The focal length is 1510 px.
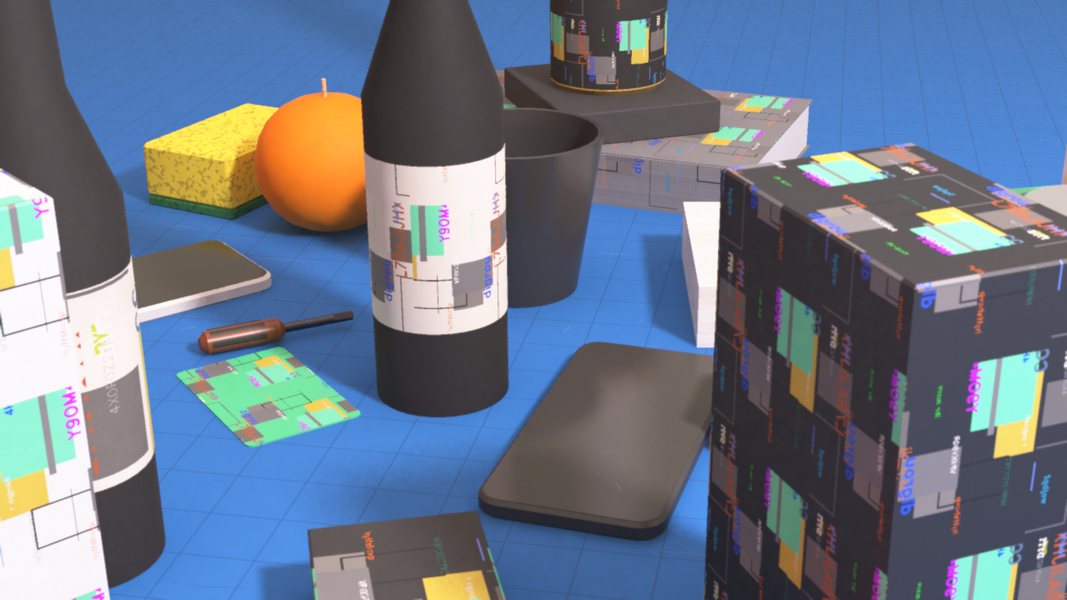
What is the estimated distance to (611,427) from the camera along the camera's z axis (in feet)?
2.086

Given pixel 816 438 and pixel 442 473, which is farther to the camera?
pixel 442 473

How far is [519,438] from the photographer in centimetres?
62.7

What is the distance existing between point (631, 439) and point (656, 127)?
344mm

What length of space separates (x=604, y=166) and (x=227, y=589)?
1.433 feet

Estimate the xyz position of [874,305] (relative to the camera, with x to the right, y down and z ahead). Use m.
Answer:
(0.083, 0.001, 0.371)

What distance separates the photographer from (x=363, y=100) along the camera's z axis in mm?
627

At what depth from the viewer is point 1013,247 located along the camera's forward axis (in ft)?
1.230

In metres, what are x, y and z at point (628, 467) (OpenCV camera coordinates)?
(0.038, 0.067, 0.604)

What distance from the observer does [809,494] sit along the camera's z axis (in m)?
0.416

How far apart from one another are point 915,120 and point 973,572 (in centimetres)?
72.6

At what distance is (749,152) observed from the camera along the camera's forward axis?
902 millimetres

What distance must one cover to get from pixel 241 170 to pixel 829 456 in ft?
1.856

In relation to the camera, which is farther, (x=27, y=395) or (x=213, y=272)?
(x=213, y=272)

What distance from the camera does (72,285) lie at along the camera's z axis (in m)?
0.498

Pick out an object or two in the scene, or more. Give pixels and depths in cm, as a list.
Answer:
- phone [608, 443]: 62.2 cm
- card [267, 397]: 68.1 cm

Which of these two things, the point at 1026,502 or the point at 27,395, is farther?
the point at 27,395

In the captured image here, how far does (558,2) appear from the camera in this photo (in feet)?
3.070
